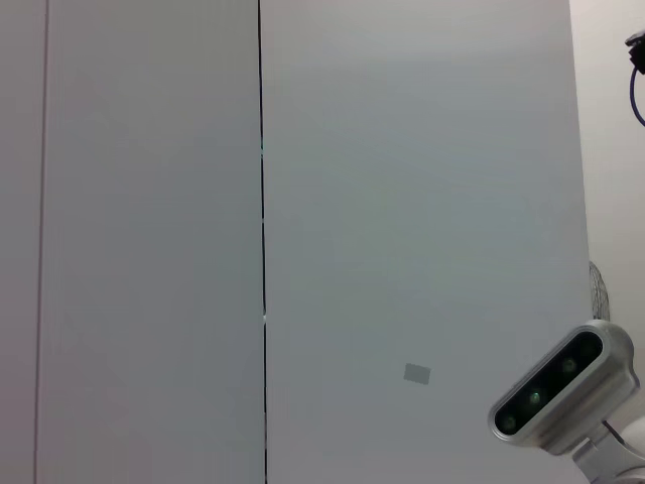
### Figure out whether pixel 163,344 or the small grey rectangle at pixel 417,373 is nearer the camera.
Pixel 163,344

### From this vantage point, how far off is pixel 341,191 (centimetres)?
82.7 cm

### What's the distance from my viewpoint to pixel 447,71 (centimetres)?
79.3 cm

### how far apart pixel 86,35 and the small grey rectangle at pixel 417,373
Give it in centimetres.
53.1 cm

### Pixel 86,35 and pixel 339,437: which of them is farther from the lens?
Pixel 339,437

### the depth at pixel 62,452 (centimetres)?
46.5 cm

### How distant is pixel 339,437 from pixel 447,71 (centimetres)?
49.3 cm

